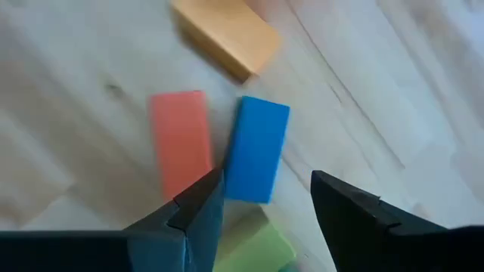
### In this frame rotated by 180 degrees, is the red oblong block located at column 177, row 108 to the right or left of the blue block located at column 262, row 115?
Right.

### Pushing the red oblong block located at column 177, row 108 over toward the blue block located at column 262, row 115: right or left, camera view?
Right.

